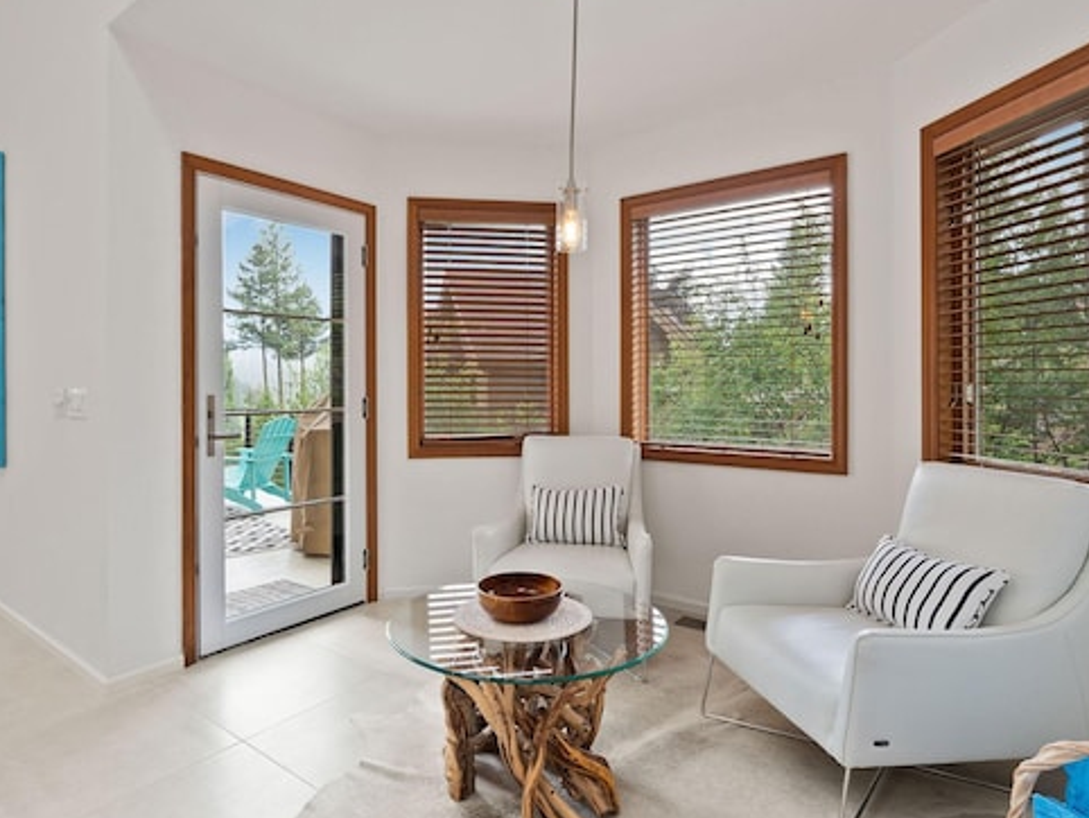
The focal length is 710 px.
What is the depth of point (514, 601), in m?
1.964
